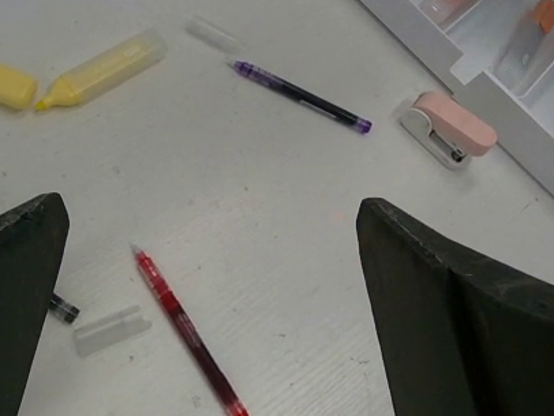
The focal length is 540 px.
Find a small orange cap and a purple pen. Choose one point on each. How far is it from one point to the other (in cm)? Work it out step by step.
Small orange cap: pixel (546, 14), depth ≈ 49.8 cm
Purple pen: pixel (255, 74), depth ≈ 40.7 cm
Difference across the image ≈ 28.6 cm
Depth difference = 49.8 − 40.7 = 9.1 cm
Straight-line distance = √(difference across the image² + depth difference²) = √(28.6² + 9.1²) = 30.0 cm
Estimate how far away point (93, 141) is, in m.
0.360
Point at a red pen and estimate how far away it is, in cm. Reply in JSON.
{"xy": [236, 412], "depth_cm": 30.8}
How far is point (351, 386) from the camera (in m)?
0.337
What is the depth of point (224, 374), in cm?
32.1
